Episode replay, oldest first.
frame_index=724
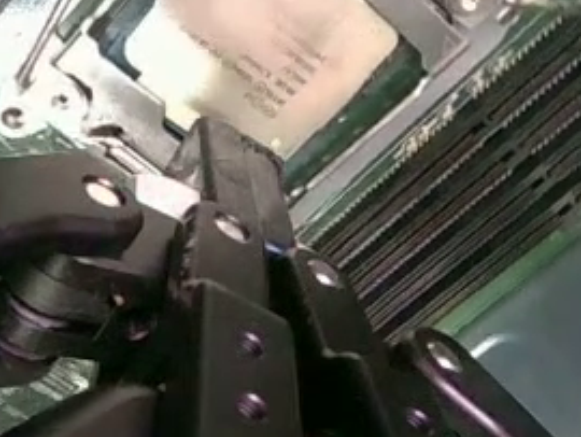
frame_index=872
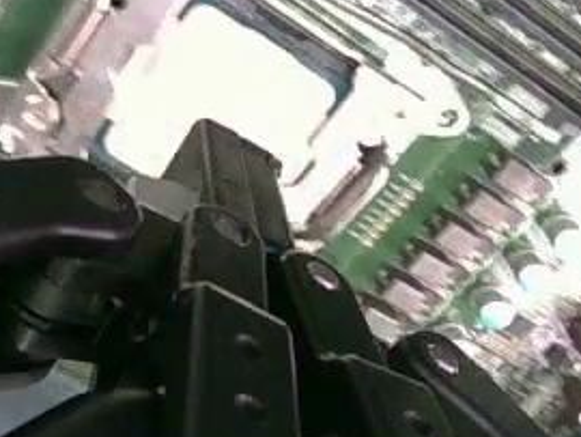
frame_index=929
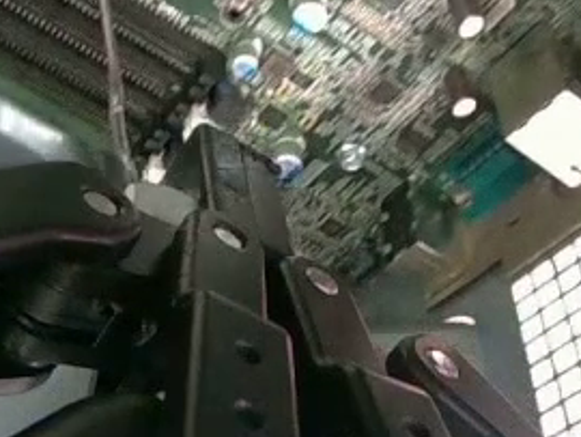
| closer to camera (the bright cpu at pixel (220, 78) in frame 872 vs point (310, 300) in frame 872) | point (310, 300) in frame 872 |
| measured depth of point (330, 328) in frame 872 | 4.7in |
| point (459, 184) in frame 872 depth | 8.8in |
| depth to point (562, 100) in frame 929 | 7.5in |
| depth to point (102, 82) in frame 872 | 7.6in |
